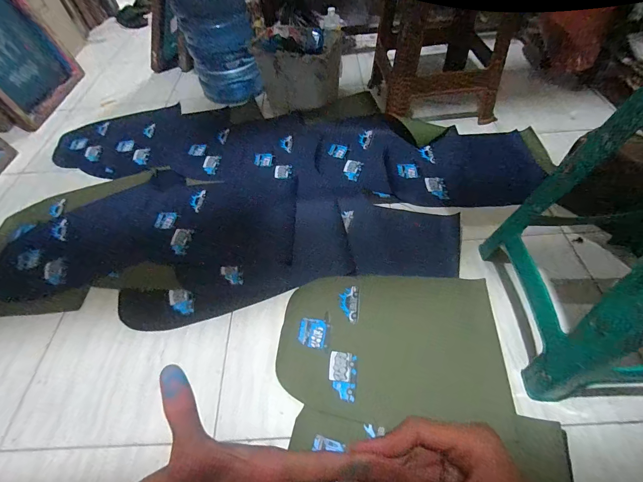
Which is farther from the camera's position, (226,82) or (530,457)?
(226,82)

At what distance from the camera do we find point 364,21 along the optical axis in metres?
1.474

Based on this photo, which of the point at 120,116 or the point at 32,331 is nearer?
the point at 32,331

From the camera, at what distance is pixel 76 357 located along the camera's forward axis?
0.695 meters

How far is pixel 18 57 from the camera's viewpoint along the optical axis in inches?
50.30

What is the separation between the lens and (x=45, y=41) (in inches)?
53.87

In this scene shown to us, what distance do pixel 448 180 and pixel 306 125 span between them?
0.517m

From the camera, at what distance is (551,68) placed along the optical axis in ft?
3.798

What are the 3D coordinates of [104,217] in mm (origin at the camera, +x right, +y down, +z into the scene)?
(-606, -66, 886)

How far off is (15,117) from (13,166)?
0.753ft

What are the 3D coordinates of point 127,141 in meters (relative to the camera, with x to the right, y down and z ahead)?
(-0.710, -0.363, 1.159)

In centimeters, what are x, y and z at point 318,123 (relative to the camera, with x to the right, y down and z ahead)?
(-1.1, -40.9, 110.5)

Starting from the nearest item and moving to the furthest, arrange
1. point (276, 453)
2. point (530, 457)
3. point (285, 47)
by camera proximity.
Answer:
1. point (276, 453)
2. point (530, 457)
3. point (285, 47)

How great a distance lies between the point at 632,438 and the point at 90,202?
1.360 metres

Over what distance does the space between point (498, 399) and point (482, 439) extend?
440 millimetres

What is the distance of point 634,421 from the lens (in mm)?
537

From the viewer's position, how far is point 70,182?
112.1 centimetres

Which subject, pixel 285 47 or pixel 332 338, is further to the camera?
pixel 285 47

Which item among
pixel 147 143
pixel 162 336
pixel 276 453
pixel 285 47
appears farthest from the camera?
pixel 147 143

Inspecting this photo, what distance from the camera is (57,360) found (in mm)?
690

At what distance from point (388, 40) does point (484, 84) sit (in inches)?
14.50

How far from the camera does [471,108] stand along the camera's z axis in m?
1.088

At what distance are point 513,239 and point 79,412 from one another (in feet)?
3.016
